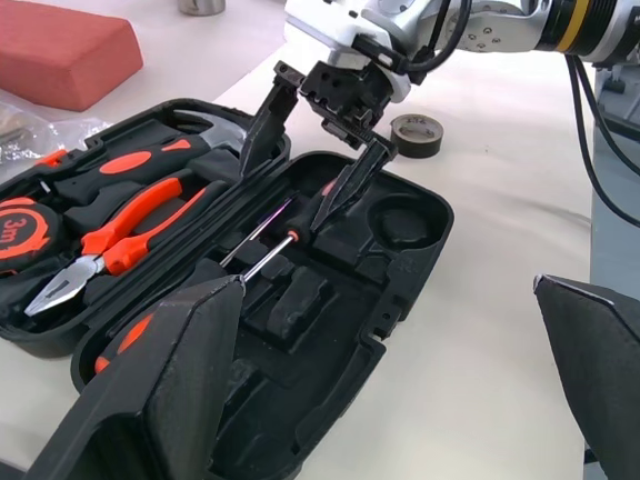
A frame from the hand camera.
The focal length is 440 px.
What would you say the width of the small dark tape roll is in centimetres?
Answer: 4.9
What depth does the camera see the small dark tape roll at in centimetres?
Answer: 42.0
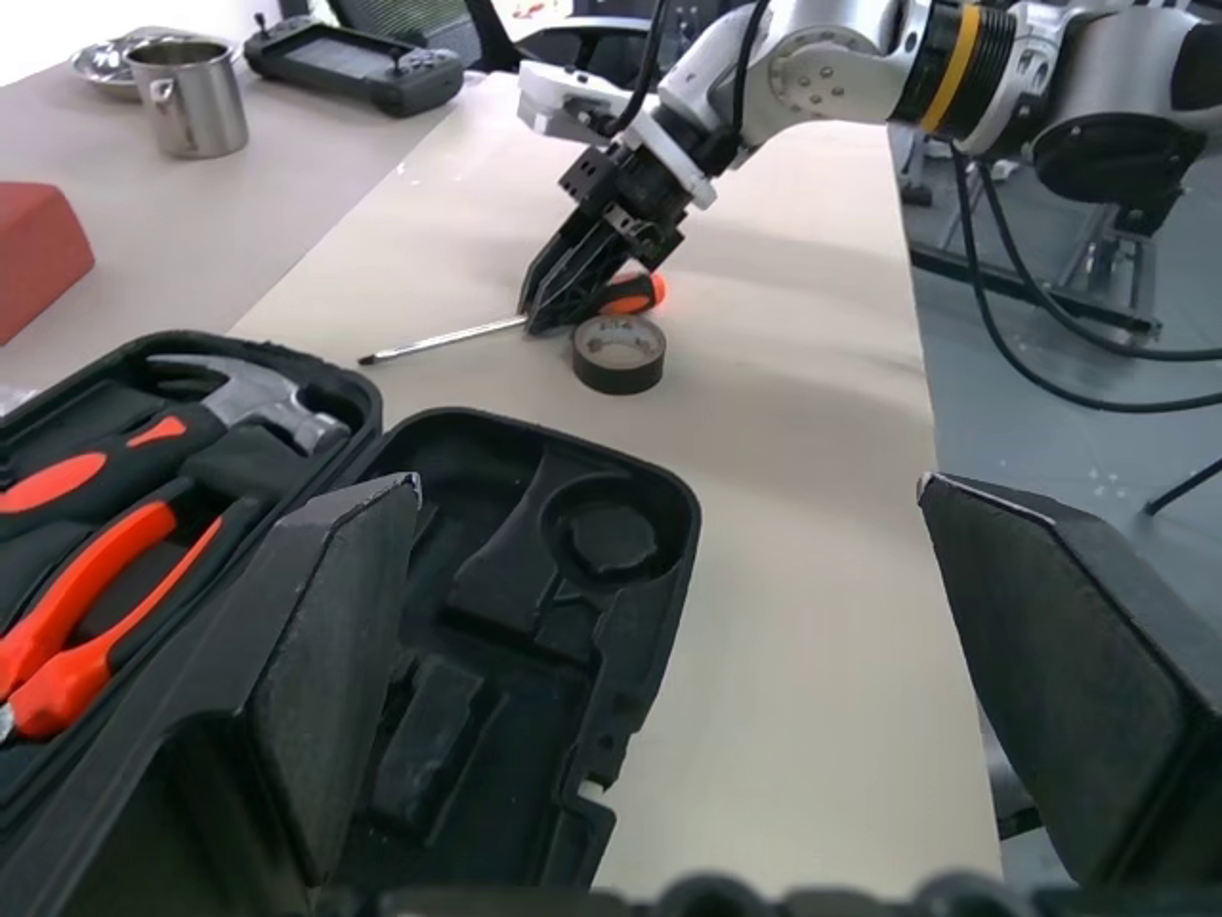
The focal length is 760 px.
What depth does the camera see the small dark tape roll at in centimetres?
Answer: 41.0
